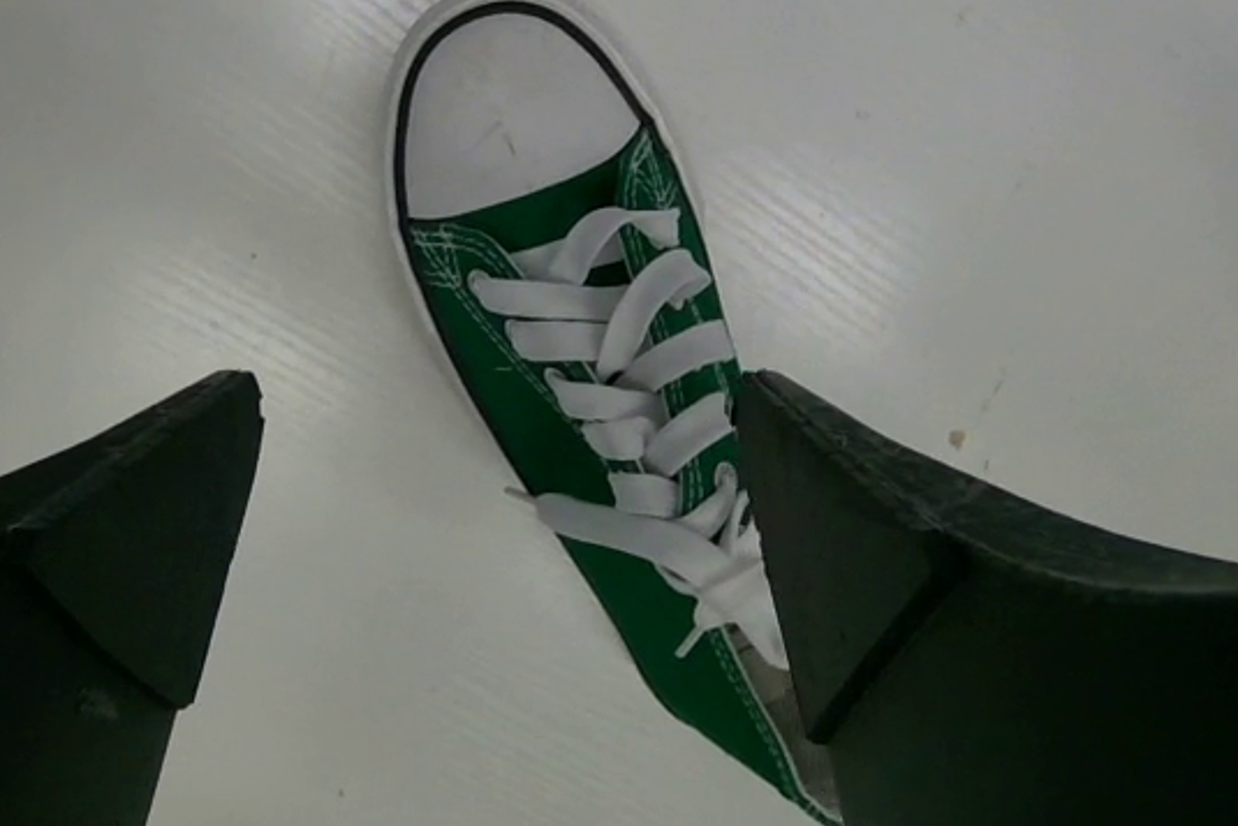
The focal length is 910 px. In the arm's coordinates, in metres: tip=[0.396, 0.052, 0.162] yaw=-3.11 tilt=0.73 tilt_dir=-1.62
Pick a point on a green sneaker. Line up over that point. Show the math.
Green sneaker: at (549, 230)
Going straight down, the gripper lands at: (485, 289)
Offset right in the picture ≈ 0.018 m
Offset up in the picture ≈ 0.016 m
Picture right, in the arm's axes = (cos(yaw), sin(yaw)) = (cos(-3.11), sin(-3.11)) = (-1.000, -0.032)
Picture up, in the arm's axes = (-sin(yaw), cos(yaw)) = (0.032, -1.000)
Move = offset right · picture right + offset up · picture up = 0.018 · (-1.000, -0.032) + 0.016 · (0.032, -1.000) = (-0.017, -0.017) m
New position = tip + move = (0.396, 0.052) + (-0.017, -0.017) = (0.379, 0.035) m
Distance to move = √((-0.017)² + (-0.017)²) = 0.024 m
Already lined up (within 0.02 m)? 0.024 ≥ 0.02, so no
